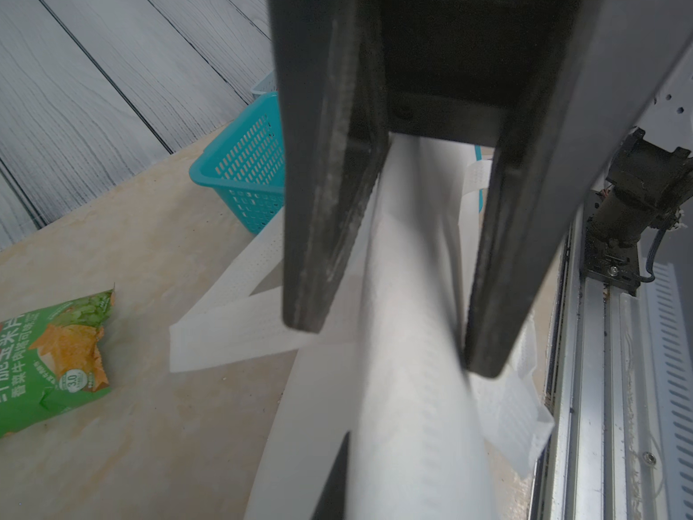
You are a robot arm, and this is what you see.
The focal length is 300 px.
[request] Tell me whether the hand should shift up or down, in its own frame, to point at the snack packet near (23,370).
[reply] down
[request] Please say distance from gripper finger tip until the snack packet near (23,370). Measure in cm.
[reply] 35.3 cm
